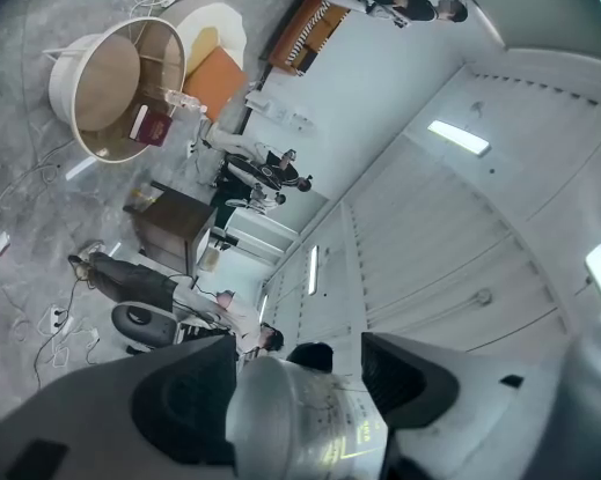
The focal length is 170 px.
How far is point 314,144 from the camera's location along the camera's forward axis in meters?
3.361

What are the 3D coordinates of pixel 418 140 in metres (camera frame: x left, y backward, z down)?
(-2.079, -2.532, -1.789)

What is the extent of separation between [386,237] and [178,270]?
2.844 m

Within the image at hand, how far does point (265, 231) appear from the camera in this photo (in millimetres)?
5430

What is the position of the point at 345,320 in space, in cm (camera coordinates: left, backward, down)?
(-67.8, -240.9, 121.1)

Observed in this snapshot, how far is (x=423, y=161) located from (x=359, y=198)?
156.4 cm

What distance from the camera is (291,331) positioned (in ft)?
12.046

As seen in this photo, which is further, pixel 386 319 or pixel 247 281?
pixel 247 281

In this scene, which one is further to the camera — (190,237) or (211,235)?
(211,235)

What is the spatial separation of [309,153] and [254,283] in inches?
193.85

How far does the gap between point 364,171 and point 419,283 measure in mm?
2834

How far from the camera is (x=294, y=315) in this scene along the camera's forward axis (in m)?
3.895

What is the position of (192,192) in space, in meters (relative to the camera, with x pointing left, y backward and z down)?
(1.785, -2.603, -0.806)

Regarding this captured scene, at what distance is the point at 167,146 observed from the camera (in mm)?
1401

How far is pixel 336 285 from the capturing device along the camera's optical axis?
3.032m

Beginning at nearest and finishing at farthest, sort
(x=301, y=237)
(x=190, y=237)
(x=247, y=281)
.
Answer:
(x=190, y=237), (x=301, y=237), (x=247, y=281)

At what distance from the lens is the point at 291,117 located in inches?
112.22

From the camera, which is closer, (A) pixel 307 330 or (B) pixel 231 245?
(A) pixel 307 330

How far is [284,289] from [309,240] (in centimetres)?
168.9

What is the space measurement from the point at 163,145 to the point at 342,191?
3586mm

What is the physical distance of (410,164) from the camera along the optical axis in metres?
2.592

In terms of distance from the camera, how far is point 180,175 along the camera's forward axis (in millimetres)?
1949

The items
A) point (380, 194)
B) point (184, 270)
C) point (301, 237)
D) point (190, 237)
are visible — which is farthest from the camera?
point (301, 237)
